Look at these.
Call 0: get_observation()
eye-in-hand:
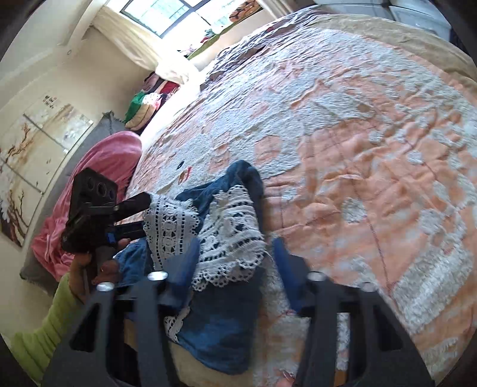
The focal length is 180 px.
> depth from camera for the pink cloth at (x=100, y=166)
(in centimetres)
Around 75.8 centimeters.
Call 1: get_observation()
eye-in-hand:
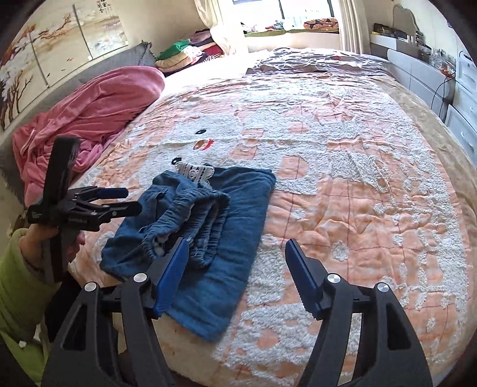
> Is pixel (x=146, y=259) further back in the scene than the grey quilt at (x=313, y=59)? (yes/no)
No.
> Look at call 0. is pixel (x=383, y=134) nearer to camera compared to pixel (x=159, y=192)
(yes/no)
Yes.
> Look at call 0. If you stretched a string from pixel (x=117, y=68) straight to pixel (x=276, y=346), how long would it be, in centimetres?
That's roughly 329.4 centimeters.
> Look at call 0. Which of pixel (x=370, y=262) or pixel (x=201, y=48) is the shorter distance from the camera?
Pixel (x=370, y=262), by the look of it.
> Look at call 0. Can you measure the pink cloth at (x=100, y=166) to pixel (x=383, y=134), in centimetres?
Close to 106.7 centimeters.
